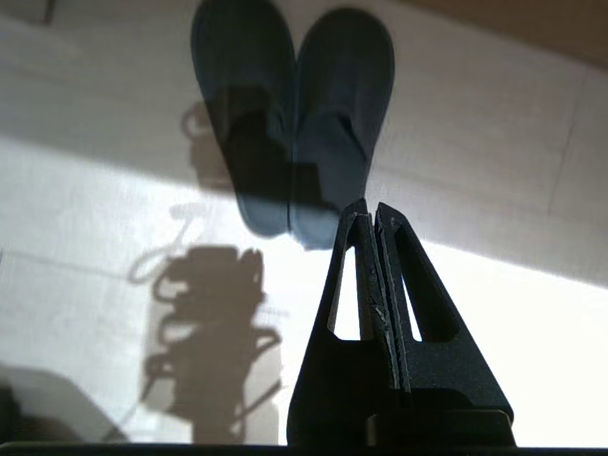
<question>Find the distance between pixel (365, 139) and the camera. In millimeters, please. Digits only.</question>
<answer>445</answer>
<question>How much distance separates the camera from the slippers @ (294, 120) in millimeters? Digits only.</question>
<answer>451</answer>
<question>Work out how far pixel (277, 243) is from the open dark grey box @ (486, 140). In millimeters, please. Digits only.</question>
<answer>Not visible</answer>
